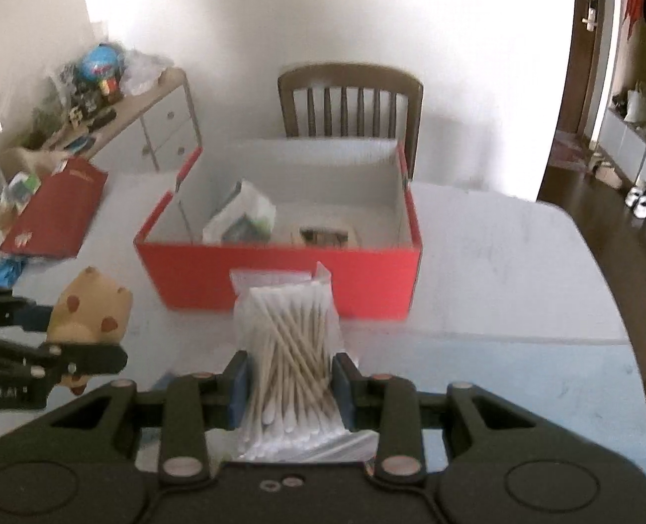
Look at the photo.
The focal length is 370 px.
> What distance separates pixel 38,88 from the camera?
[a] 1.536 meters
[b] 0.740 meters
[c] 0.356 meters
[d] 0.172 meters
[b] 0.740 meters
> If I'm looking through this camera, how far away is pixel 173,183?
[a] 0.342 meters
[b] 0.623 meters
[b] 0.623 meters
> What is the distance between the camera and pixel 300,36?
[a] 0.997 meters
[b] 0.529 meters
[a] 0.997 meters
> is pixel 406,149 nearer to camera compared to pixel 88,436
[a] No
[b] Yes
[a] No
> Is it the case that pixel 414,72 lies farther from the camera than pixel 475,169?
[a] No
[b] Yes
[a] No
